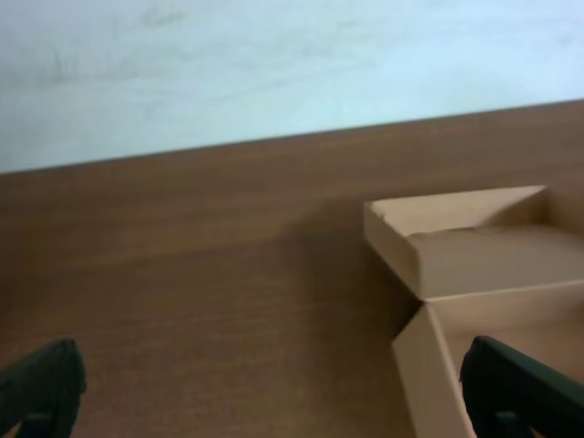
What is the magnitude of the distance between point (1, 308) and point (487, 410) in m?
0.45

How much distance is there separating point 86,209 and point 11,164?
0.401 ft

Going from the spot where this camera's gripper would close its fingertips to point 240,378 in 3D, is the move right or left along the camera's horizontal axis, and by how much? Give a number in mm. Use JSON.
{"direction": "left", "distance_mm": 42}

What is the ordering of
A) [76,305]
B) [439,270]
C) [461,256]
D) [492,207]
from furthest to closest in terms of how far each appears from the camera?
[492,207], [76,305], [461,256], [439,270]

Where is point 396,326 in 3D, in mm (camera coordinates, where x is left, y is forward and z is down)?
(-98, 377, 102)

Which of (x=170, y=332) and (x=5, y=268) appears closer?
(x=170, y=332)

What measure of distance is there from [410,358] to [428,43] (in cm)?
33.4

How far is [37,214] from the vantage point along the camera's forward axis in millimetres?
443

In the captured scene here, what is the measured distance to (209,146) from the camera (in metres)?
0.50

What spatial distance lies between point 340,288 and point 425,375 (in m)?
0.12

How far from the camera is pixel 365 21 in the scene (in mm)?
405

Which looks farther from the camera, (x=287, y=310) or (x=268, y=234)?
(x=268, y=234)

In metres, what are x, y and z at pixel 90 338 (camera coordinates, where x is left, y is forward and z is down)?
(0.191, 0.366, 0.114)

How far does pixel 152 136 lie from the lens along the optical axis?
476mm

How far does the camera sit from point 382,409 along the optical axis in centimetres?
33.6

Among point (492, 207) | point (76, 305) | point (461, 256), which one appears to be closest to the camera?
point (461, 256)

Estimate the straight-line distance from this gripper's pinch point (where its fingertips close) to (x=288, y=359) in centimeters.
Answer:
27.9

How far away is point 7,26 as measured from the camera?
1.111ft

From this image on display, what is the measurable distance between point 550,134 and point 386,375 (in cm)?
39.2

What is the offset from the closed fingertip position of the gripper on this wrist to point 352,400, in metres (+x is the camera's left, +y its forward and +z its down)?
(-0.056, 0.245, 0.123)

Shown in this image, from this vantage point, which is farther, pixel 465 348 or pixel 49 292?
pixel 49 292

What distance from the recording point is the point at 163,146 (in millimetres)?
492

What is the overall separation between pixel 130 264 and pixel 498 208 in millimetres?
387

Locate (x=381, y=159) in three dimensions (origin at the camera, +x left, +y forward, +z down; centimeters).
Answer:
(-11.0, 49.3, -7.3)

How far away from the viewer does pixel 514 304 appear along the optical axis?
0.32m

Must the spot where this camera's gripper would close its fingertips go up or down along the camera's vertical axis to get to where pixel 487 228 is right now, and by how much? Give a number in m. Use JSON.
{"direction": "up", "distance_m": 0.024}

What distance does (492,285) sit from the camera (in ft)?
0.98
